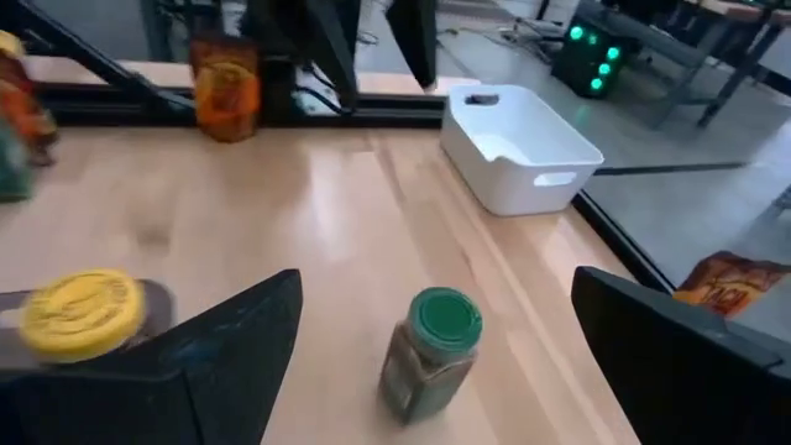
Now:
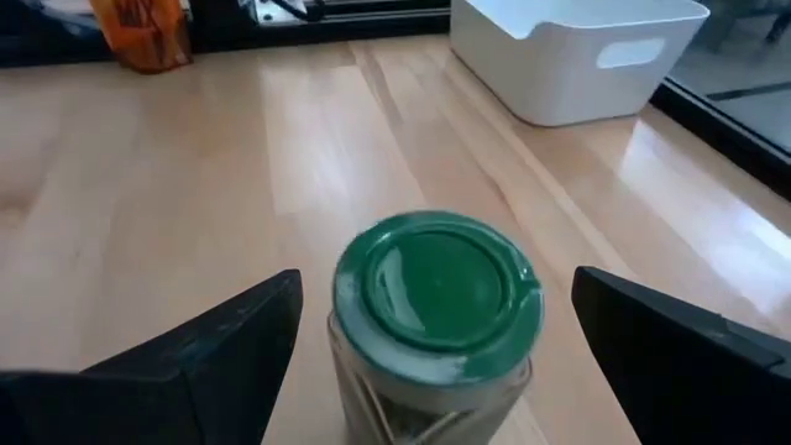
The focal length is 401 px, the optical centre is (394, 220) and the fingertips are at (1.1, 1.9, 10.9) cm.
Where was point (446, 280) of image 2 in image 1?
[447, 316]
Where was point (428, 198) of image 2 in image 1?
[421, 259]
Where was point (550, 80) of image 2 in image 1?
[504, 189]
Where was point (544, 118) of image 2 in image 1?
[499, 210]
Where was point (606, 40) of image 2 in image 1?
[540, 171]
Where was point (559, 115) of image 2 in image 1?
[509, 209]
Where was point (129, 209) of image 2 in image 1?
[233, 249]
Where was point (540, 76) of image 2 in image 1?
[499, 186]
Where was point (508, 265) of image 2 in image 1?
[472, 311]
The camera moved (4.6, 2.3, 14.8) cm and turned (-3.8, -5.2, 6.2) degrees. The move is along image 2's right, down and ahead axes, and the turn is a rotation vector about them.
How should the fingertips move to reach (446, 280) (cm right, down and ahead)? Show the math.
Same point in image 1: (447, 316)
Lens distortion: small
With the camera's turn undone = (447, 316) rotated by (3.8, 5.2, -6.2) degrees = (492, 281)
Disparity in x = 492 - 446 = 46 px
Pixels from centre = 492 - 394 = 98 px
Depth = (focal length * move right - pixels from centre * move ahead) / disparity = (401 * 4.6 - 98 * 14.8) / 46 = (1844.6 - 1450.4) / 46 = 394.2 / 46 = 8.6 cm
Right of the camera = (x - centre x) * depth / focal length = (446 - 394) * 8.6 / 401 = 1.1 cm
Down from the camera = (y - centre y) * depth / focal length = (280 - 220) * 8.6 / 401 = 1.3 cm
Offset = (right, down, depth) - fingertips = (1.1, 1.3, 8.6) - (1.1, 1.9, 10.9) = (0.0, -0.6, -2.3) cm
If I closed now, would that point be between the fingertips? maybe
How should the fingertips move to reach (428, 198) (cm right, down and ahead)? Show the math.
Same point in image 1: (421, 259)
Lens distortion: small
With the camera's turn undone = (421, 259) rotated by (3.8, 5.2, -6.2) degrees = (460, 227)
Disparity in x = 460 - 428 = 32 px
Pixels from centre = 460 - 394 = 66 px
Depth = (focal length * move right - pixels from centre * move ahead) / disparity = (401 * 4.6 - 66 * 14.8) / 32 = (1844.6 - 976.8) / 32 = 867.8 / 32 = 27.1 cm
Right of the camera = (x - centre x) * depth / focal length = (428 - 394) * 27.1 / 401 = 2.3 cm
Down from the camera = (y - centre y) * depth / focal length = (198 - 220) * 27.1 / 401 = -1.5 cm
Offset = (right, down, depth) - fingertips = (2.3, -1.5, 27.1) - (1.1, 1.9, 10.9) = (1.2, -3.4, 16.2) cm
If I closed now, would that point be between the fingertips? no
